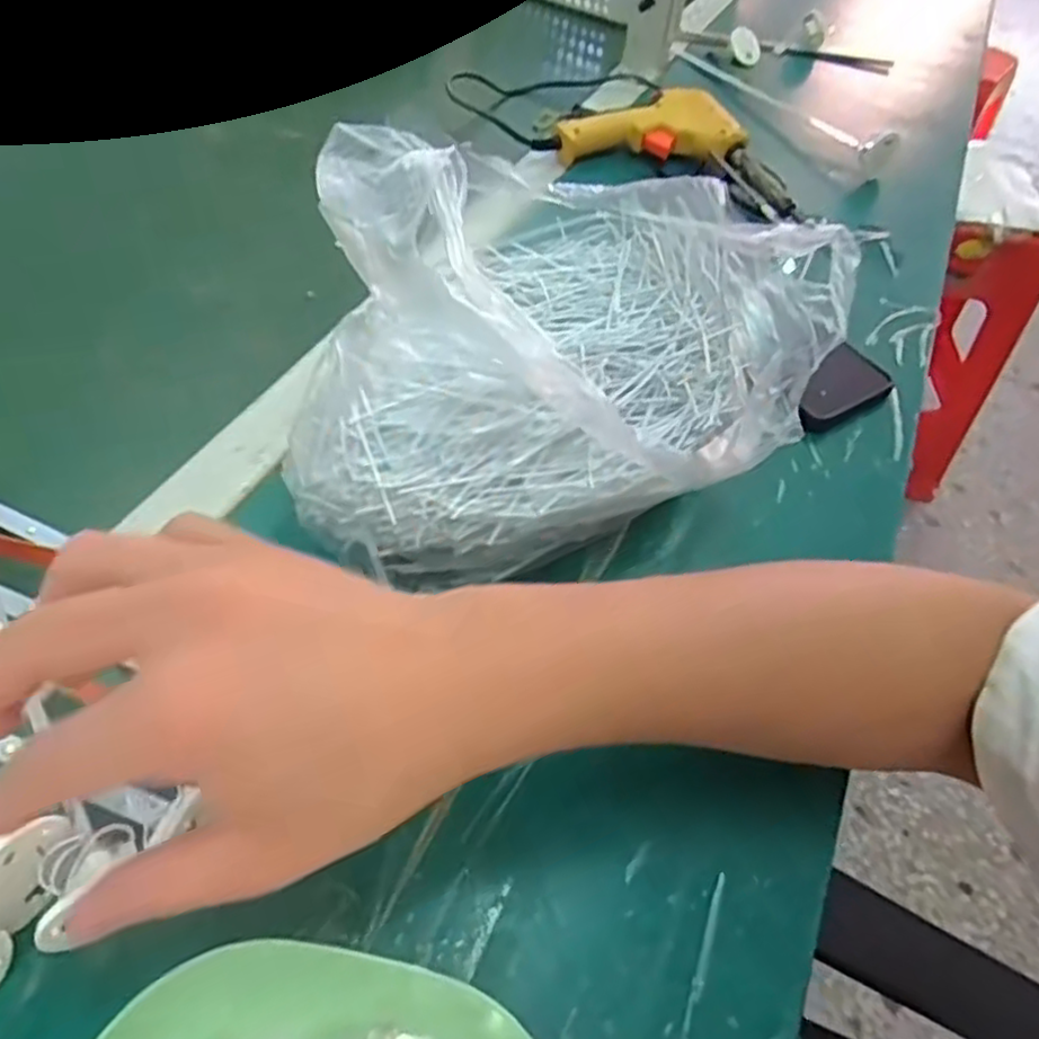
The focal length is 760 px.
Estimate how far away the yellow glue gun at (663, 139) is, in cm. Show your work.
Edges: (556, 137), (796, 204)
Actual span: about 20.9 cm
Span in pixels = sqrt((796 - 556)^2 + (204 - 137)^2) = 249 px
Depth = focal length * actual span / span in pixels = 760 * 20.9 / 249 = 63.8 cm
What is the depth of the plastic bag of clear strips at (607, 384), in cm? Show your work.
Edges: (331, 334), (847, 334)
Actual span: about 24.9 cm
Span in pixels = 847 - 331 = 516 px
Depth = focal length * actual span / span in pixels = 760 * 24.9 / 516 = 36.7 cm
